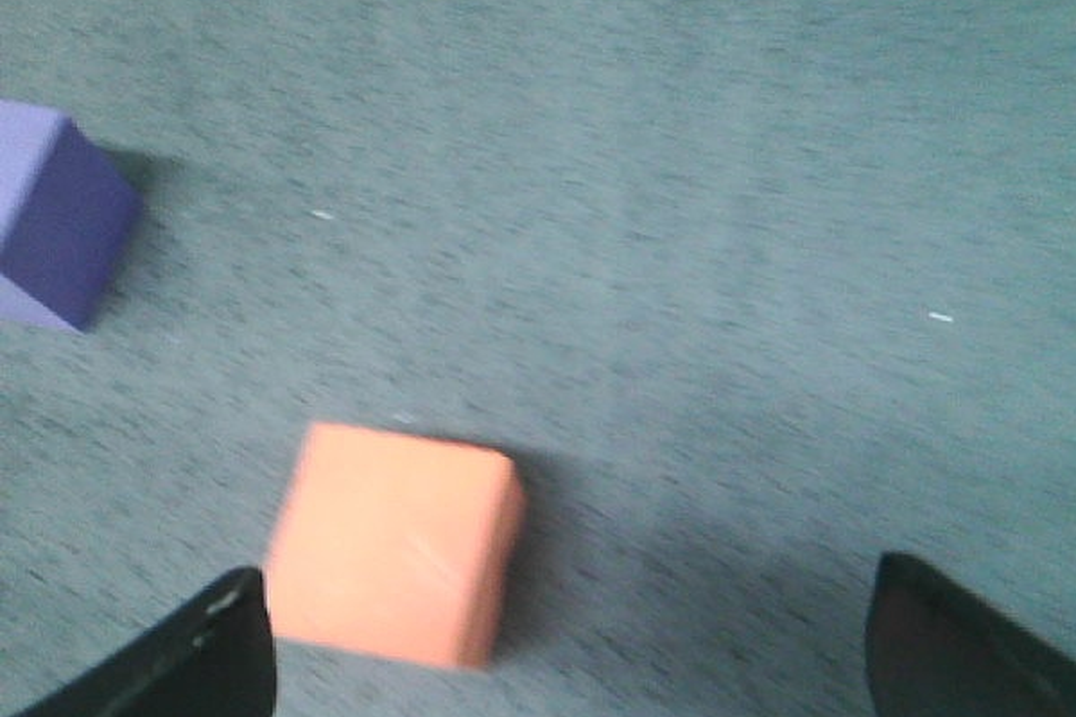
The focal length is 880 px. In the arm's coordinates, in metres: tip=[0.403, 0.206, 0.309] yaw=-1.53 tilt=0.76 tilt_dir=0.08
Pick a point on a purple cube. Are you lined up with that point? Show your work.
Purple cube: at (69, 210)
Going straight down, the gripper lands at: (614, 711)
Error right in the image ≈ -0.184 m
Error up in the image ≈ 0.168 m
Image right, in the arm's axes = (cos(yaw), sin(yaw)) = (cos(-1.53), sin(-1.53)) = (0.041, -0.999)
Image up, in the arm's axes = (-sin(yaw), cos(yaw)) = (0.999, 0.041)
Move = error right * image right + error up * image up = -0.184 * (0.041, -0.999) + 0.168 * (0.999, 0.041) = (0.160, 0.191) m
Target = tip + move = (0.403, 0.206) + (0.160, 0.191) = (0.563, 0.397) m
Length of the move = sqrt(0.160^2 + 0.191^2) = 0.249 m
Lined up (within 0.02 m)? 0.249 >= 0.02, so no
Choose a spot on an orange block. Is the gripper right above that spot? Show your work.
Orange block: at (397, 531)
Going straight down, the gripper lands at: (614, 711)
Error right in the image ≈ -0.058 m
Error up in the image ≈ 0.046 m
Image right, in the arm's axes = (cos(yaw), sin(yaw)) = (cos(-1.53), sin(-1.53)) = (0.041, -0.999)
Image up, in the arm's axes = (-sin(yaw), cos(yaw)) = (0.999, 0.041)
Move = error right * image right + error up * image up = -0.058 * (0.041, -0.999) + 0.046 * (0.999, 0.041) = (0.044, 0.060) m
Target = tip + move = (0.403, 0.206) + (0.044, 0.060) = (0.447, 0.266) m
Length of the move = sqrt(0.044^2 + 0.060^2) = 0.074 m
Lined up (within 0.02 m)? 0.074 >= 0.02, so no
